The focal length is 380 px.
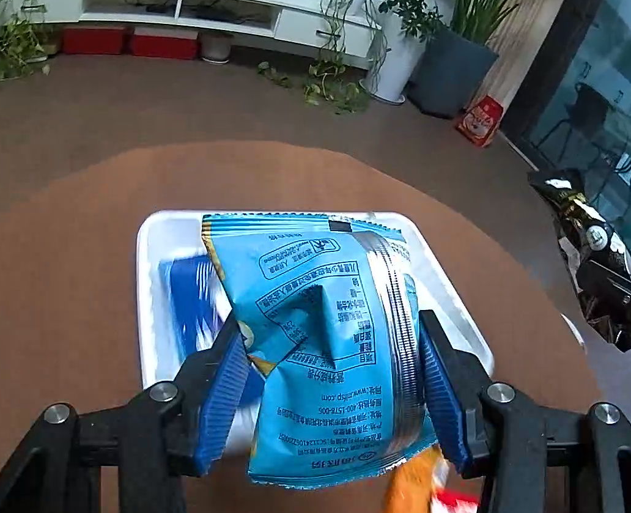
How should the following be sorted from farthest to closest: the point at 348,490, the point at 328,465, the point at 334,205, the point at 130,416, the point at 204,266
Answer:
the point at 334,205 → the point at 204,266 → the point at 348,490 → the point at 328,465 → the point at 130,416

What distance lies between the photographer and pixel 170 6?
1593 millimetres

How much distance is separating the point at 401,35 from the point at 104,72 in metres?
1.611

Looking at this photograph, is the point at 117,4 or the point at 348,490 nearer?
the point at 348,490

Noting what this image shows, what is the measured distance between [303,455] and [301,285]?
49mm

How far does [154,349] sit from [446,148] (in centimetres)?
207.0

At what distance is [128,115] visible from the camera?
4.389 ft

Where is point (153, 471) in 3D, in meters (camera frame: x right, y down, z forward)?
(-0.029, 0.039, 0.055)

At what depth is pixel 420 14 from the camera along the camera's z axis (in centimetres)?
172.5

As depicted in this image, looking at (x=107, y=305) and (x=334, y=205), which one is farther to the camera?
(x=334, y=205)

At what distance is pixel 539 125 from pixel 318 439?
2.985m

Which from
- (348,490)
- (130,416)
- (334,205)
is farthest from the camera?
(334,205)

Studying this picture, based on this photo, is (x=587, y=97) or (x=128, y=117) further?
(x=587, y=97)

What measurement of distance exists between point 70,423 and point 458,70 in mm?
2409

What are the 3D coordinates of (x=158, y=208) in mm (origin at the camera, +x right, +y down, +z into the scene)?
(-159, -45, 355)

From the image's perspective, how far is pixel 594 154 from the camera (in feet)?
6.882

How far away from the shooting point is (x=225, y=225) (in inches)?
4.32

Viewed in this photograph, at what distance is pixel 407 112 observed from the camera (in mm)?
2182

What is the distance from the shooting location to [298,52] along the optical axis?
198.6cm

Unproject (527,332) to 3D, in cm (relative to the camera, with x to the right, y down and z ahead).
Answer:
(24.4, 9.3, 38.5)

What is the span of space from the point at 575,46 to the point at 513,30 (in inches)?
20.90

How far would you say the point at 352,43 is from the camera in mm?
1873

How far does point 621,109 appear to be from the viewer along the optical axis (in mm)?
1826
